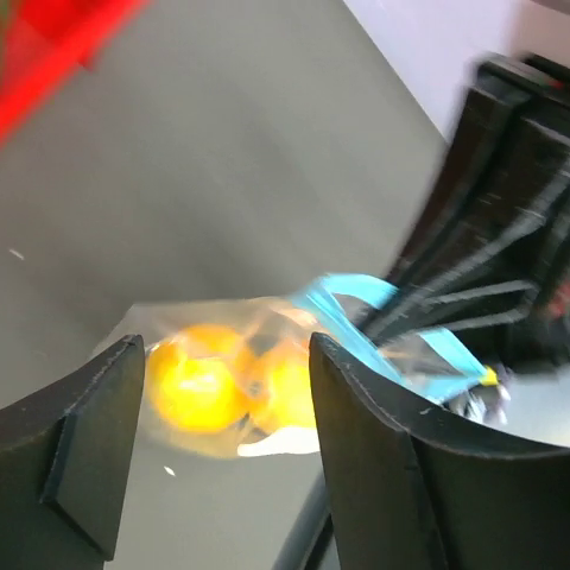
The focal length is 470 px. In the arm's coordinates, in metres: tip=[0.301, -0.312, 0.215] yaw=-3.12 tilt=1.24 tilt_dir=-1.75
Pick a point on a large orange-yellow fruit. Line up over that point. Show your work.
Large orange-yellow fruit: at (196, 368)
Where the gripper would land: (81, 392)
Offset right in the picture ≈ 0.042 m
Offset up in the picture ≈ 0.009 m
Picture right, in the arm's axes = (cos(yaw), sin(yaw)) = (cos(-3.12), sin(-3.12)) = (-1.000, -0.022)
Picture up, in the arm's axes = (-sin(yaw), cos(yaw)) = (0.022, -1.000)
Move = offset right × picture right + offset up × picture up = 0.042 × (-1.000, -0.022) + 0.009 × (0.022, -1.000) = (-0.042, -0.010) m
Target = tip + move = (0.301, -0.312) + (-0.042, -0.010) = (0.259, -0.322) m
Length of the move = √((-0.042)² + (-0.010)²) = 0.043 m
Already lined up (within 0.02 m)? 0.043 ≥ 0.02, so no
